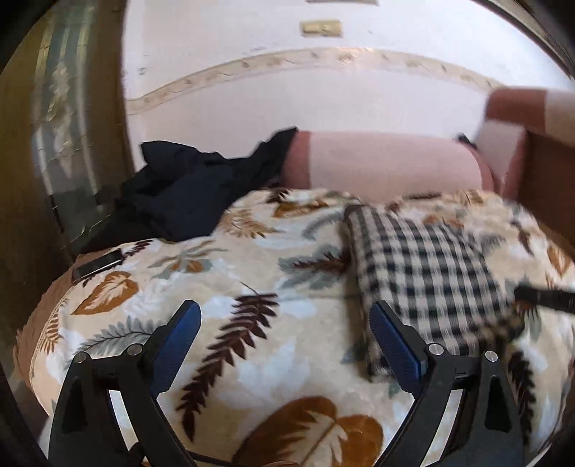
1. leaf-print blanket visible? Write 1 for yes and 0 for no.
1
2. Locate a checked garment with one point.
[424, 272]
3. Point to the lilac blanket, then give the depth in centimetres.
lilac blanket not visible
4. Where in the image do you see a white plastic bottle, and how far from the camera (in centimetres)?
not in frame
